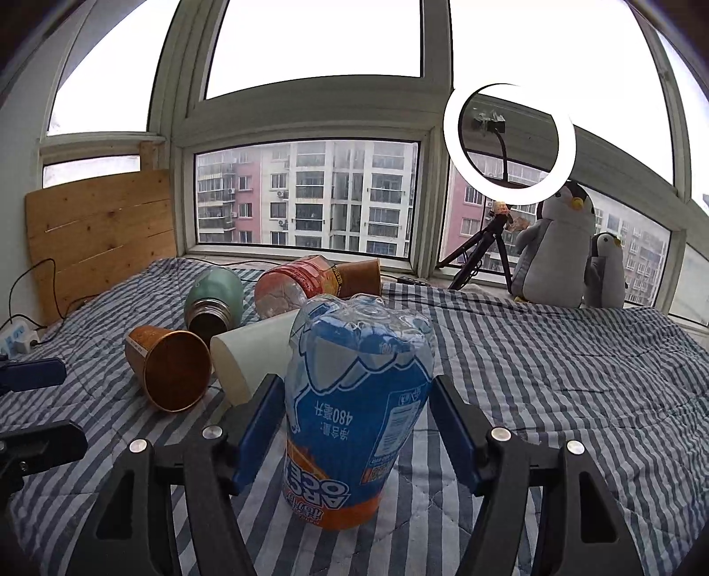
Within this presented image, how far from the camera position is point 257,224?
0.680 metres

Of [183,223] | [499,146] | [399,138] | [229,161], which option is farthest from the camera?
[183,223]

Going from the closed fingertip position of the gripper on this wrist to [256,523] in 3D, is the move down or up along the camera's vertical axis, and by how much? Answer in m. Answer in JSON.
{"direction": "down", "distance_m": 0.093}

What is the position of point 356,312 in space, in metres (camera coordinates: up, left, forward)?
(-0.002, 0.000, 0.106)

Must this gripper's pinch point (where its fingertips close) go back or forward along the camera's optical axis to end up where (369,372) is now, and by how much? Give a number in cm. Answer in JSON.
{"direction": "back", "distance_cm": 4.3}

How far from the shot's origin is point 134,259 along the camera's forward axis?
1.679ft

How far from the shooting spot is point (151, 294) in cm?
39.5

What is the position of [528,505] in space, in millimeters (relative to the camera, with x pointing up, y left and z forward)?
(-140, -122, 126)

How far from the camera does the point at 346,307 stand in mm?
111

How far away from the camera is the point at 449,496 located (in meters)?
0.144

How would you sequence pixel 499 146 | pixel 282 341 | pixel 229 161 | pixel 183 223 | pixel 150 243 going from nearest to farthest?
pixel 282 341, pixel 499 146, pixel 150 243, pixel 229 161, pixel 183 223

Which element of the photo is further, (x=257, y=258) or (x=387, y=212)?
(x=257, y=258)

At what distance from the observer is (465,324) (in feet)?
1.239

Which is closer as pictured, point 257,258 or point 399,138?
point 399,138

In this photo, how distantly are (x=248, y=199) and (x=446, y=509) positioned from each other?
0.751 meters

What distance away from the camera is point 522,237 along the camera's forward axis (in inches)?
19.24

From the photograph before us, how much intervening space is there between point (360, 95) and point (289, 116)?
166 millimetres

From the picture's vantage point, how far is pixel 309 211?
0.642m

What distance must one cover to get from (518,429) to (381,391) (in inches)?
7.51

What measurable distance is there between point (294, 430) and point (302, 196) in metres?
0.626

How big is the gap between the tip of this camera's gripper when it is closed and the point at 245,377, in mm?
86

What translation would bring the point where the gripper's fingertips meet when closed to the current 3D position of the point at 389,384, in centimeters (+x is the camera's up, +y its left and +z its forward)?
(1.1, -1.0, -4.2)

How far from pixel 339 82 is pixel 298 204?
0.320m

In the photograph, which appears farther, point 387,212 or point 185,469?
point 387,212

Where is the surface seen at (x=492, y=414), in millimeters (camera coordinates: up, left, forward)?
(-97, -126, 215)

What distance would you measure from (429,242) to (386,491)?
0.502 m

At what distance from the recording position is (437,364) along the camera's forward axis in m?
0.287
